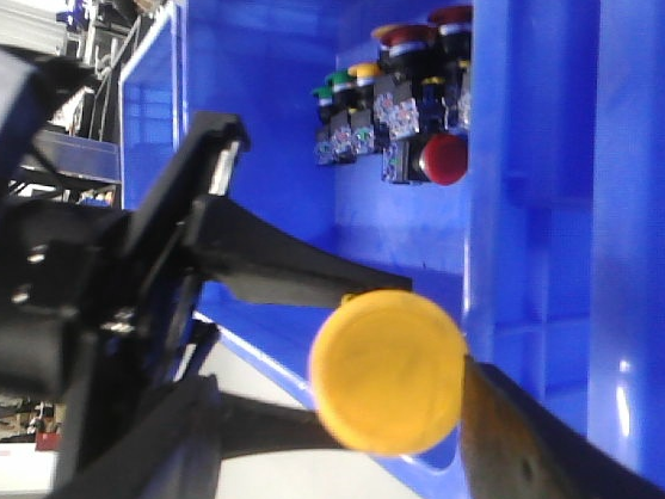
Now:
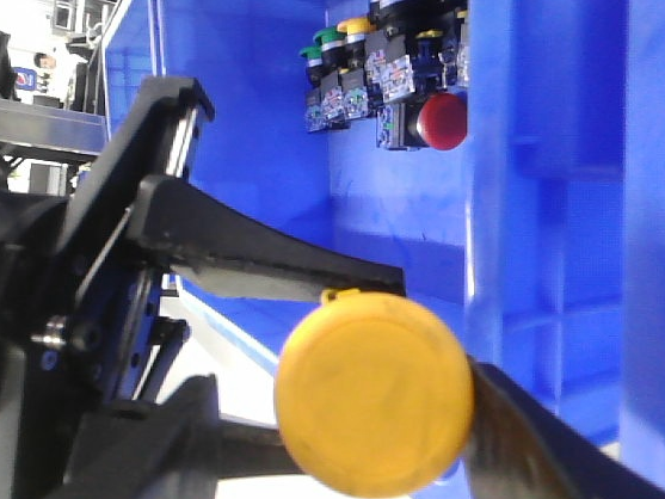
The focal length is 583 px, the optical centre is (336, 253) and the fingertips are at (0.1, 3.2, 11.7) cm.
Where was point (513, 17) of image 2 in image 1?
[509, 71]
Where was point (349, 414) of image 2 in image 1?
[368, 383]
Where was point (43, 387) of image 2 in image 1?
[104, 370]
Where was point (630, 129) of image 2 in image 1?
[598, 166]
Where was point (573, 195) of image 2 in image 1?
[556, 222]
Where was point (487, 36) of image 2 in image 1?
[487, 86]
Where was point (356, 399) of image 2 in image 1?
[374, 371]
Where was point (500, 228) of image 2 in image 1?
[495, 248]
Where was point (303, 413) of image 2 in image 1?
[335, 384]
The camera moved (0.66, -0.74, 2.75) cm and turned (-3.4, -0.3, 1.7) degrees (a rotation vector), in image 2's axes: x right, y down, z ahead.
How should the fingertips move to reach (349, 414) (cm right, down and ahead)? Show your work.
Same point in image 1: (368, 383)
Lens distortion: small
With the camera's turn undone = (368, 383) rotated by (3.4, 0.3, -1.7) degrees = (374, 346)
Disparity in y = 346 - 414 = -68 px
Pixels from centre = 346 - 253 = 93 px
Depth = (focal length · move down - pixels from centre · move ahead) / disparity = (583 · (-0.74) - 93 · 2.75) / (-68) = (-431.42 - 255.75) / (-68) = -687.17 / (-68) = 10.1 cm
Right of the camera = (x - centre x) · depth / focal length = (349 - 336) · 10.1 / 583 = 0.2 cm
Down from the camera = (y - centre y) · depth / focal length = (414 - 253) · 10.1 / 583 = 2.8 cm
Offset = (right, down, depth) - fingertips = (0.2, 2.8, 10.1) - (0.1, 3.2, 11.7) = (0.1, -0.4, -1.6) cm
Is that point where the fingertips would close? yes
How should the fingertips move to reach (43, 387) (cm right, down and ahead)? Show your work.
Same point in image 1: (104, 370)
Lens distortion: small
With the camera's turn undone = (104, 370) rotated by (3.4, 0.3, -1.7) degrees = (113, 341)
Disparity in x = 113 - 43 = 70 px
Pixels from centre = 113 - 336 = -223 px
Depth = (focal length · move right - pixels from centre · move ahead) / disparity = (583 · 0.66 - (-223) · 2.75) / 70 = (384.78 - (-613.25)) / 70 = 998.03 / 70 = 14.3 cm
Right of the camera = (x - centre x) · depth / focal length = (43 - 336) · 14.3 / 583 = -7.2 cm
Down from the camera = (y - centre y) · depth / focal length = (387 - 253) · 14.3 / 583 = 3.3 cm
Offset = (right, down, depth) - fingertips = (-7.2, 3.3, 14.3) - (0.1, 3.2, 11.7) = (-7.3, 0.1, 2.6) cm
Is that point where the fingertips would close? no
